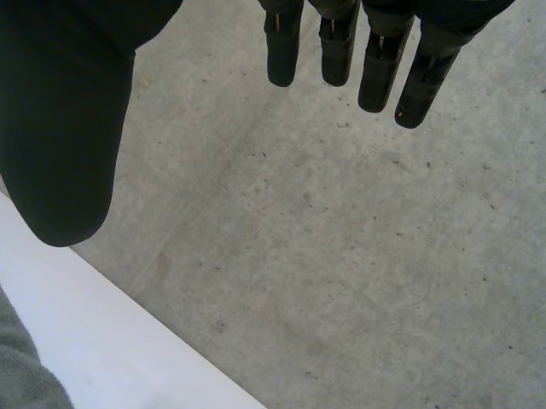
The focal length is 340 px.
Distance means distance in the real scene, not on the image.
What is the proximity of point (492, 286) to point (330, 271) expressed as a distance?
0.310 m

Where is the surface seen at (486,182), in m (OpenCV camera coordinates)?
(0.426, -0.037, 0.655)

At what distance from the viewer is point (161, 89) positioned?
76.5cm

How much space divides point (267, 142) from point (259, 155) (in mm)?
32

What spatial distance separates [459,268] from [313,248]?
28.6 cm

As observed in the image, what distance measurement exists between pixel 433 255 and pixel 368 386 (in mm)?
291

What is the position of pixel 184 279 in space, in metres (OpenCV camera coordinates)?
(-0.184, 0.169, 0.727)

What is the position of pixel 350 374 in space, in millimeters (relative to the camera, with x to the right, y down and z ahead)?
(160, 346, 667)

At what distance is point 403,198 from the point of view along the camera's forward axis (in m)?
0.676

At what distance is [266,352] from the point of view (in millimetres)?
693

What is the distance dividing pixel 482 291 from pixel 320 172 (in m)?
0.391

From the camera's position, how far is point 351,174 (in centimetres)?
69.4

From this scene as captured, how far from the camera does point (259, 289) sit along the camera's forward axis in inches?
27.70

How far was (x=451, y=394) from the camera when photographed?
640 mm

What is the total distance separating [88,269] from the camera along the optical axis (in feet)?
2.411

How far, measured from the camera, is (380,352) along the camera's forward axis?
0.663 m

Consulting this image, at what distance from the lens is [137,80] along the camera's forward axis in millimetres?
776

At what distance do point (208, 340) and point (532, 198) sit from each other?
707mm
